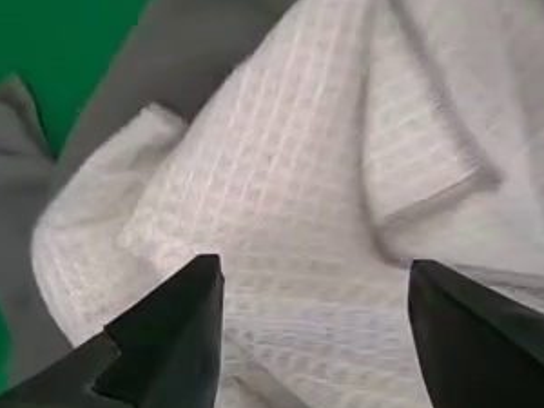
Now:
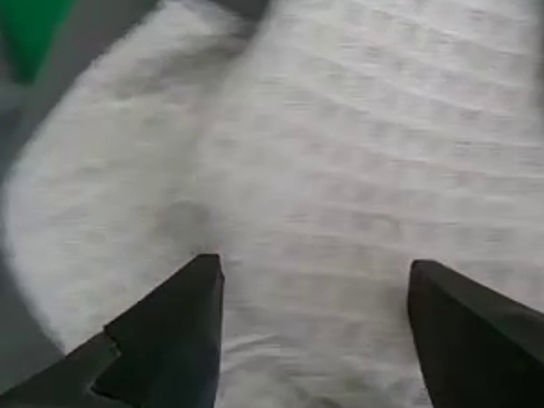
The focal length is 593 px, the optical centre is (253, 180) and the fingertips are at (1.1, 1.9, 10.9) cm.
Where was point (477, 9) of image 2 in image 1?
[317, 125]
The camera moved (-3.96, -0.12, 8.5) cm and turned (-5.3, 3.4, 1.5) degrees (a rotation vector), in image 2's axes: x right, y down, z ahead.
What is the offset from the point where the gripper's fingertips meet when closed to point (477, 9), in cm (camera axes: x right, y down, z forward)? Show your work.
In image 1: (317, 125)
Lens distortion: small
Corrected for the turn = (317, 125) rotated by (5.3, -3.4, -1.5) degrees = (280, 68)
Disparity in x = 280 - 477 = -197 px
Pixels from centre = 280 - 253 = 27 px
Depth = (focal length * move right - pixels from centre * move ahead) / disparity = (593 * (-3.96) - 27 * 8.5) / (-197) = (-2348.28 - 229.5) / (-197) = -2577.78 / (-197) = 13.1 cm
Right of the camera = (x - centre x) * depth / focal length = (477 - 253) * 13.1 / 593 = 4.9 cm
Down from the camera = (y - centre y) * depth / focal length = (9 - 180) * 13.1 / 593 = -3.8 cm
Offset = (right, down, depth) - fingertips = (4.9, -3.8, 13.1) - (1.1, 1.9, 10.9) = (3.8, -5.7, 2.2) cm
Between the fingers? no
